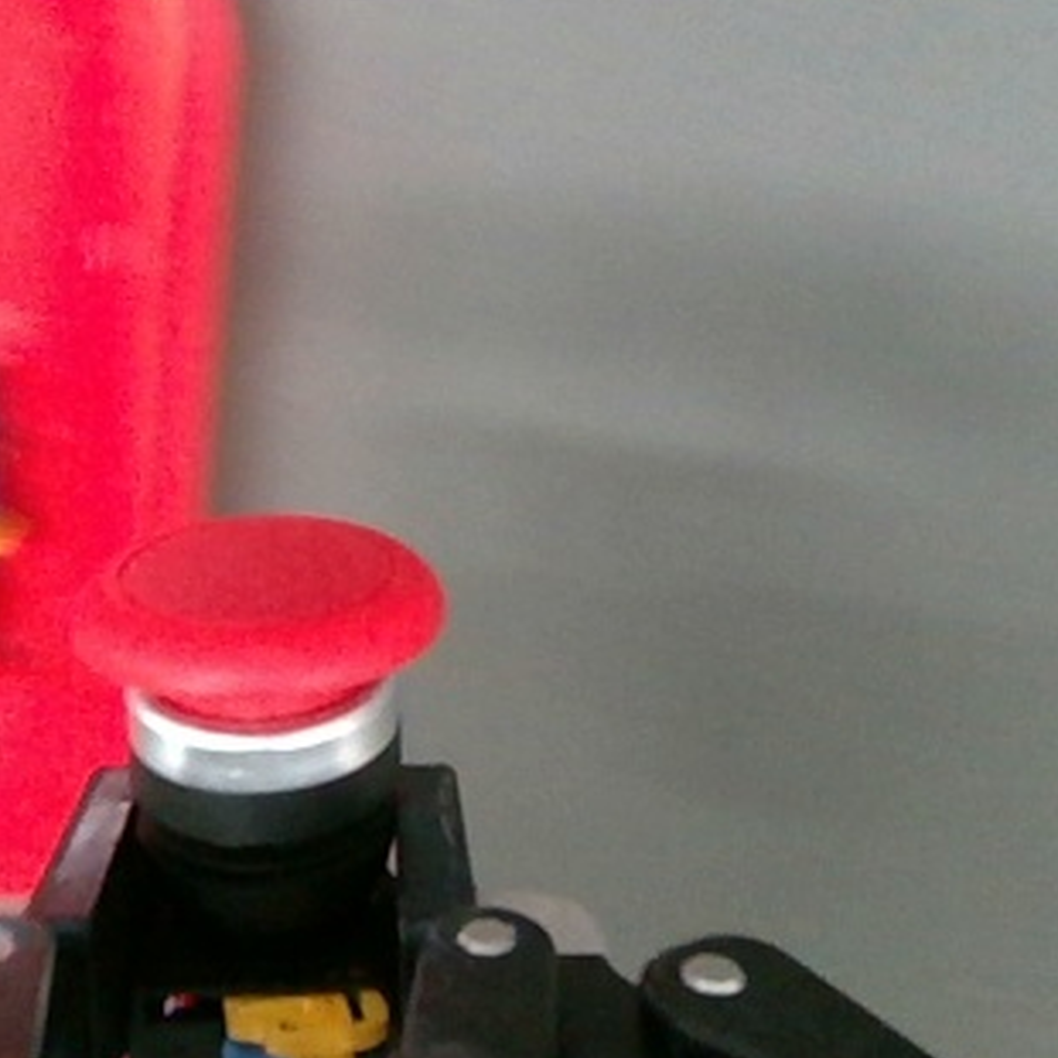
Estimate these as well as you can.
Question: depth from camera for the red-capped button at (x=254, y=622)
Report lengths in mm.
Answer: I'd estimate 132 mm.

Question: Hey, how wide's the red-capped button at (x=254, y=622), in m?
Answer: Something like 0.038 m.

